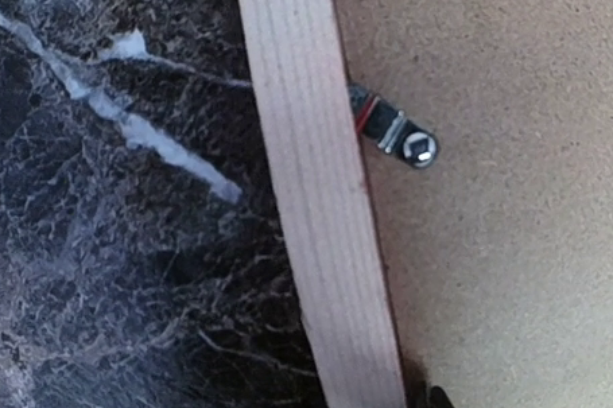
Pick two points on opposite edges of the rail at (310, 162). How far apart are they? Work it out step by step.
True size ≈ 1.6 cm
Edges: (271, 170), (360, 153)
Size in the image = √((360 − 271)² + (170 − 153)²) = 91 px
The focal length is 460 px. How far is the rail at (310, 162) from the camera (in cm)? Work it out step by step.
Distance = focal length × true size ÷ size in the image = 460 × 1.6 ÷ 91 = 8.1 cm
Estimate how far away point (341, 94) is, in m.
0.082
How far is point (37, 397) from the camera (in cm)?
9.5
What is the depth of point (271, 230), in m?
0.098
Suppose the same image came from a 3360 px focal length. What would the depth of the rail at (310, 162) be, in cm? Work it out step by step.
Distance = focal length × true size ÷ size in the image = 3360 × 1.6 ÷ 91 = 59.1 cm
